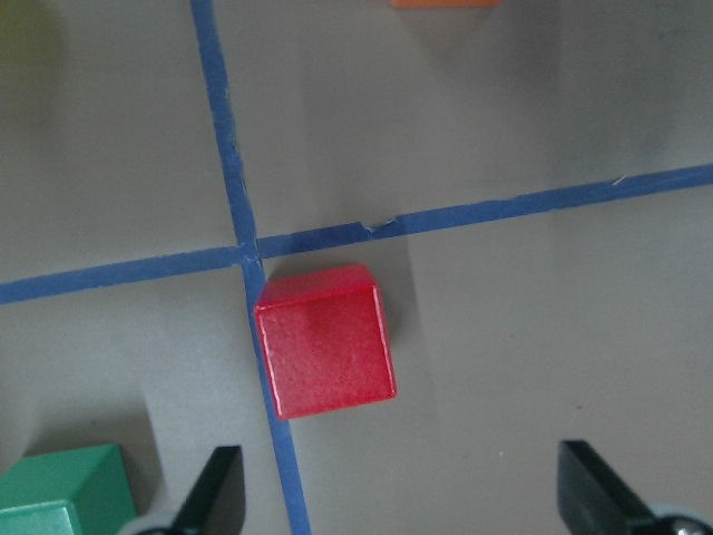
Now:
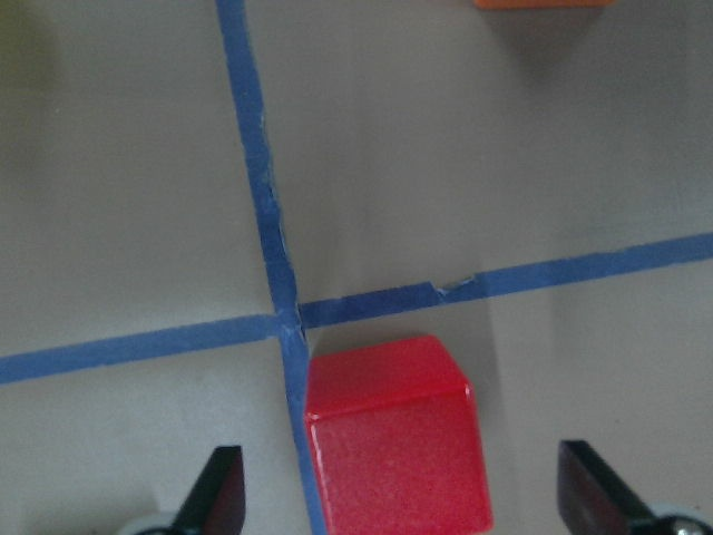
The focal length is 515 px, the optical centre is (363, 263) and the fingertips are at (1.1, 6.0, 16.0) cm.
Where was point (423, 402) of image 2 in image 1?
[342, 298]
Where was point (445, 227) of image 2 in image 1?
[371, 179]
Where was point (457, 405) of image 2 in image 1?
[367, 299]
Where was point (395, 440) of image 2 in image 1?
[321, 326]
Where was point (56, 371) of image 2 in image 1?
[64, 291]
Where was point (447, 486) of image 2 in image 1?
[360, 361]
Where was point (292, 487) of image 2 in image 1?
[253, 386]
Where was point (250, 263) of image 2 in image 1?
[218, 205]
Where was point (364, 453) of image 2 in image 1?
[298, 335]
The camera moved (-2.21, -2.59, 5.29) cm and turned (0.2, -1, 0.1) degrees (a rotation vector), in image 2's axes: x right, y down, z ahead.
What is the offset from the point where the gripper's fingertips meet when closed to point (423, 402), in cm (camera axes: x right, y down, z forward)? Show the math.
In image 1: (342, 298)
Lens distortion: small
With the camera's turn undone = (342, 298) rotated by (-0.2, 1, -0.1) degrees = (351, 300)
Parallax in y = 300 - 402 = -102 px
Pixels from centre = 300 - 263 = 37 px
Depth = (focal length * move down - pixels from centre * move ahead) / parallax = (515 * (-2.59) - 37 * 5.29) / (-102) = (-1333.85 - 195.73) / (-102) = -1529.58 / (-102) = 15.0 cm
Right of the camera = (x - centre x) * depth / focal length = (423 - 363) * 15.0 / 515 = 1.7 cm
Down from the camera = (y - centre y) * depth / focal length = (402 - 263) * 15.0 / 515 = 4.0 cm
From the fingertips = (right, down, depth) - fingertips = (1.7, 4.0, 15.0) - (1.1, 6.0, 16.0) = (0.6, -2.0, -1.0) cm
If I closed now, would that point be between the fingertips? no
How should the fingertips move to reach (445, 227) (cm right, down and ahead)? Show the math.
In image 1: (371, 179)
Lens distortion: small
With the camera's turn undone = (371, 179) rotated by (-0.2, 1, -0.1) degrees = (380, 181)
Parallax in x = 380 - 445 = -65 px
Pixels from centre = 380 - 363 = 17 px
Depth = (focal length * move right - pixels from centre * move ahead) / parallax = (515 * (-2.21) - 17 * 5.29) / (-65) = (-1138.15 - 89.93) / (-65) = -1228.08 / (-65) = 18.9 cm
Right of the camera = (x - centre x) * depth / focal length = (445 - 363) * 18.9 / 515 = 3.0 cm
Down from the camera = (y - centre y) * depth / focal length = (227 - 263) * 18.9 / 515 = -1.3 cm
From the fingertips = (right, down, depth) - fingertips = (3.0, -1.3, 18.9) - (1.1, 6.0, 16.0) = (1.9, -7.3, 2.9) cm
If I closed now, would that point be between the fingertips? no
